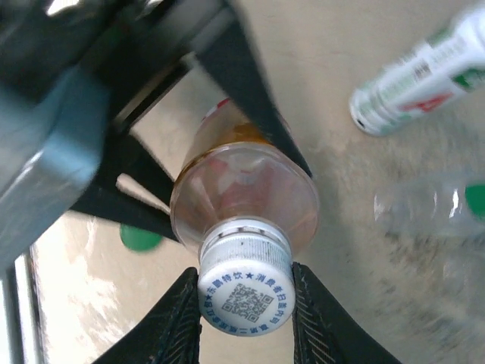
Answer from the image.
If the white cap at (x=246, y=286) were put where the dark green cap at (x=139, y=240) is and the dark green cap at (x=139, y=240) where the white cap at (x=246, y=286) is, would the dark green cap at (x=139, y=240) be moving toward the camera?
Yes
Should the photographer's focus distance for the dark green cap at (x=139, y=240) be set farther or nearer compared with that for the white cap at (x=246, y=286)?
Farther
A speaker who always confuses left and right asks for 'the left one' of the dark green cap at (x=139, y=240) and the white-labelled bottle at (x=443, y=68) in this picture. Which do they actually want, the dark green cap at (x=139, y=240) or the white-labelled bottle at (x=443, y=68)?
The white-labelled bottle
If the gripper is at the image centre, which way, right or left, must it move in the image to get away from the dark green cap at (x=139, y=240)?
Right
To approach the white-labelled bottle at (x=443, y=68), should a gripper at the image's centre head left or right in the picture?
Right
